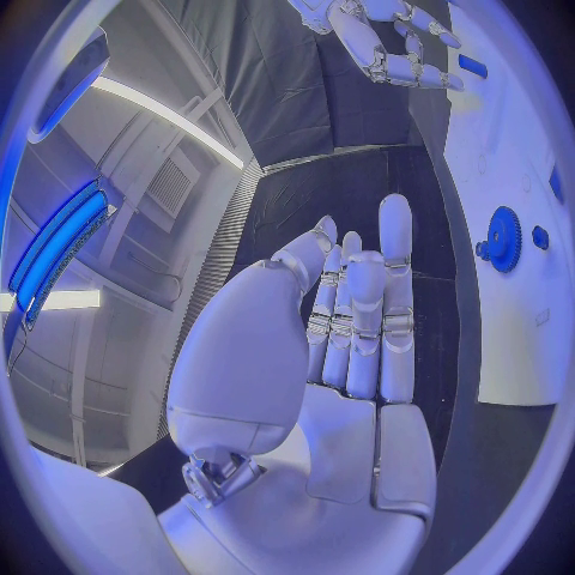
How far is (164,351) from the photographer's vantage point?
121.3cm

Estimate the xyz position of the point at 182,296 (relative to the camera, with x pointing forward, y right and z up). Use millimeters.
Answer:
(1316, -991, -54)

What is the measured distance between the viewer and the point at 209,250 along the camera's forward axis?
139.7cm

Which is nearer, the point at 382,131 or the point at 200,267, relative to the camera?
the point at 382,131

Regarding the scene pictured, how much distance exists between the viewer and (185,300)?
51.22 inches

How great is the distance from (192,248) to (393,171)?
181.8cm

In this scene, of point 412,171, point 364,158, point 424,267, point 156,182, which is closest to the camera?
point 424,267

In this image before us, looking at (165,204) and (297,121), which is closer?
(297,121)

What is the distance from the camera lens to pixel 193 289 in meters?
1.312

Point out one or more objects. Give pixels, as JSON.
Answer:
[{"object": "blue toothed gear", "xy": [503, 238]}]

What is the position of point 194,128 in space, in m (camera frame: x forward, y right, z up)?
(1.068, -0.874, 1.176)

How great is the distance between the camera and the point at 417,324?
22.83 inches

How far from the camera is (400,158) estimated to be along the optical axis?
0.848 metres

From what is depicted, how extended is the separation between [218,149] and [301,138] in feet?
3.075

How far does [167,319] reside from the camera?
4.248 ft

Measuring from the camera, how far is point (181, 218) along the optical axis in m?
1.529

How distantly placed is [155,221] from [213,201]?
0.701m

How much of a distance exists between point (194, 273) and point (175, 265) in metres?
0.311
